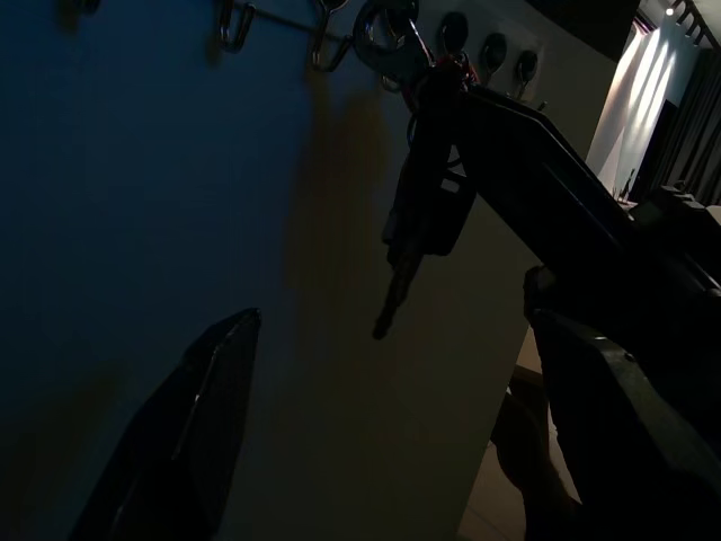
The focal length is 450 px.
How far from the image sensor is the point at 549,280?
0.157m

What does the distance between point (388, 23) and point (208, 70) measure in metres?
0.069

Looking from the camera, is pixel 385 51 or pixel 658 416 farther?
pixel 385 51

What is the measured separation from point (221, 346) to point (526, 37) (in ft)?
0.831

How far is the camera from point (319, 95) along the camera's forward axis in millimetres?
188

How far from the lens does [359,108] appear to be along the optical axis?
0.665ft

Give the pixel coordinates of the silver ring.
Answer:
[383, 28]

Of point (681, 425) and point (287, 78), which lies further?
point (287, 78)

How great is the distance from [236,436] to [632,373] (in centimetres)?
7.5

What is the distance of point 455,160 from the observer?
6.26 inches

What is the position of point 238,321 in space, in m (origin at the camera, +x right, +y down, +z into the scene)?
(-0.027, 0.011, 0.098)

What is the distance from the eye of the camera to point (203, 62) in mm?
155

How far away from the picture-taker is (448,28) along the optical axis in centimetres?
20.1

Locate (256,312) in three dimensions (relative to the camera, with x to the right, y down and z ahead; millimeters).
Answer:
(-26, 10, 108)

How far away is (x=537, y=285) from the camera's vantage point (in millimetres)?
160

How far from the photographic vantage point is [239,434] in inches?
3.67

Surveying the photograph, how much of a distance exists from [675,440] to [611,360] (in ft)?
0.052

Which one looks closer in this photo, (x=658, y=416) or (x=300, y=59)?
(x=658, y=416)
